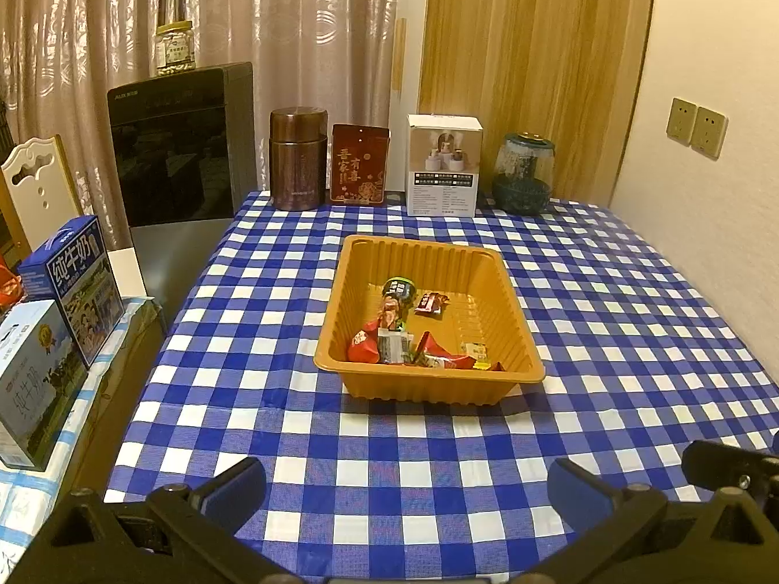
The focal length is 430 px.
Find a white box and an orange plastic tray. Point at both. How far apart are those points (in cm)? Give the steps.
White box: pixel (446, 146), depth ≈ 71.9 cm
Orange plastic tray: pixel (481, 313), depth ≈ 57.0 cm
Difference across the image ≈ 32.7 cm
Depth difference = 71.9 - 57.0 = 14.9 cm
Total distance = sqrt(difference across the image^2 + depth difference^2) = sqrt(32.7^2 + 14.9^2) = 35.9 cm
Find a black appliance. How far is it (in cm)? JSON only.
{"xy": [182, 133], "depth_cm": 80.5}
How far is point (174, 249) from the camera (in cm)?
99.7
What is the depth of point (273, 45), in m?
1.286
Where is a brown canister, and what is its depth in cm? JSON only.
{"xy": [298, 141], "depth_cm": 71.2}
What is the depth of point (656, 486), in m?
0.365
